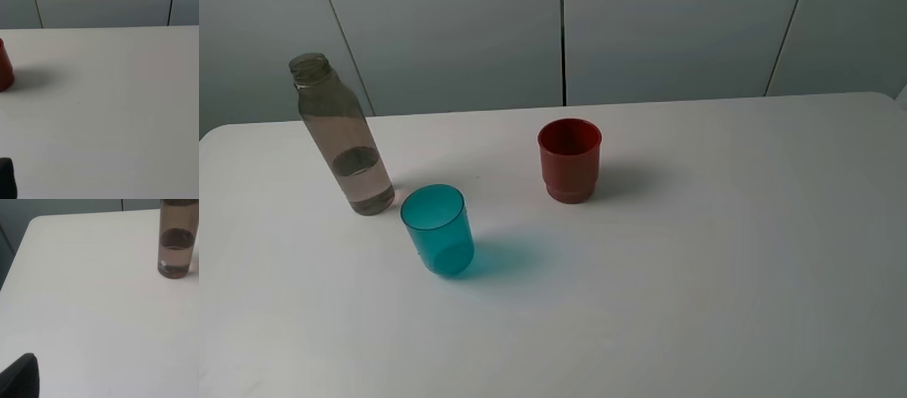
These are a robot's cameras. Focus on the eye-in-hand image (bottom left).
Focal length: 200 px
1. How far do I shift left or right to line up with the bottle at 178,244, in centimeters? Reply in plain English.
The lateral move that lines the hand up with the bottle at 178,244 is 12.6 centimeters right.
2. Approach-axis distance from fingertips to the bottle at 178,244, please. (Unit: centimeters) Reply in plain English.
The remaining forward travel before the fingers are even with the bottle at 178,244 is 28.4 centimeters.
